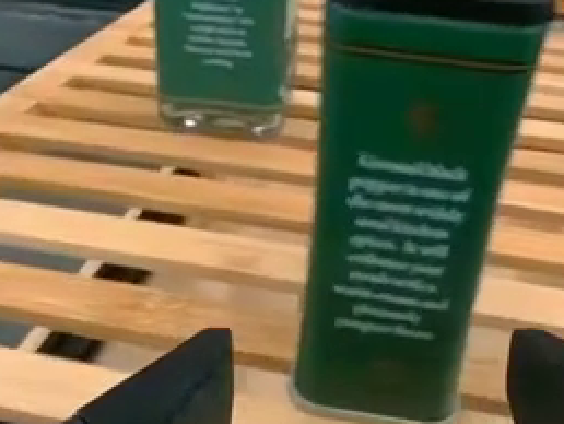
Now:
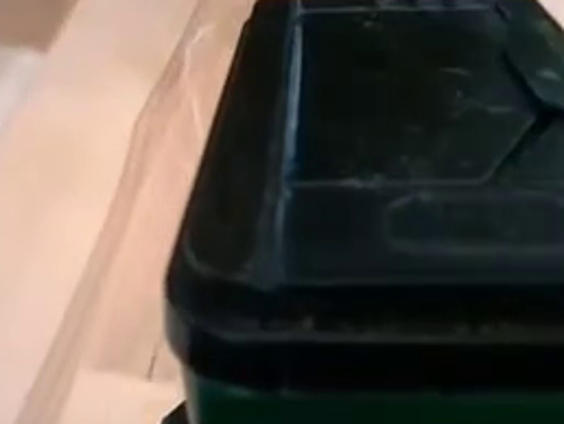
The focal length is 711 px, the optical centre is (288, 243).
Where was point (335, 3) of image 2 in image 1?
moved
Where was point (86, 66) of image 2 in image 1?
out of view
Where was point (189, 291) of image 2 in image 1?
on the gripper
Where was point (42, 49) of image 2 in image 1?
out of view
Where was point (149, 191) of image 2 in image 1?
out of view
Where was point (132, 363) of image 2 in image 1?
out of view
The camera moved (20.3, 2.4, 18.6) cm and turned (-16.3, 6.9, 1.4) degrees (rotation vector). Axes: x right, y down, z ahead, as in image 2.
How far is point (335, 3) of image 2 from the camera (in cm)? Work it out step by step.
In image 1: it moved, so can't triangulate
Estimated depth ~ 8.4 cm
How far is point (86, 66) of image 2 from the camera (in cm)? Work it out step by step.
In image 1: out of view, so can't triangulate
Estimated depth ~ 22.5 cm
